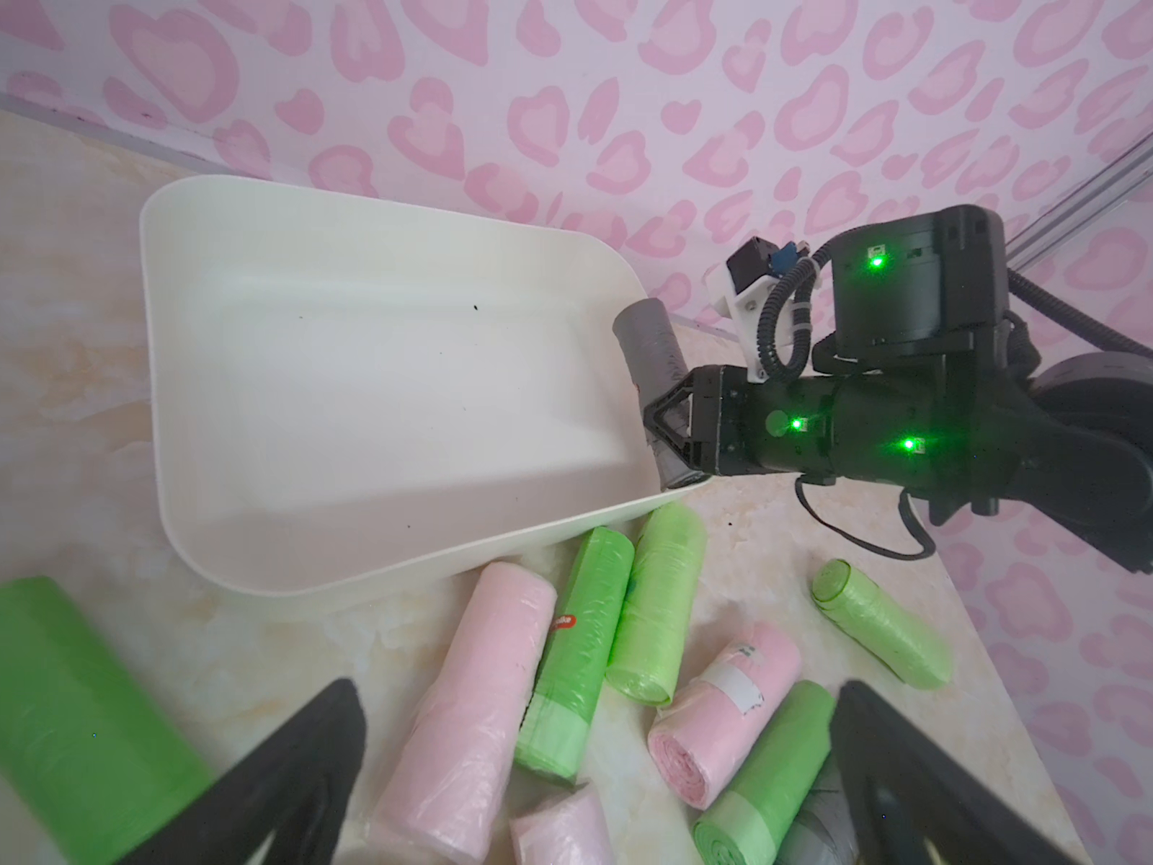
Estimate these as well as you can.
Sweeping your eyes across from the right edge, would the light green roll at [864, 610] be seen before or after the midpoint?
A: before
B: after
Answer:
A
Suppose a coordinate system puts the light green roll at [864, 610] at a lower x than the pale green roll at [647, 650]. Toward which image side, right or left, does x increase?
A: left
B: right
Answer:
A
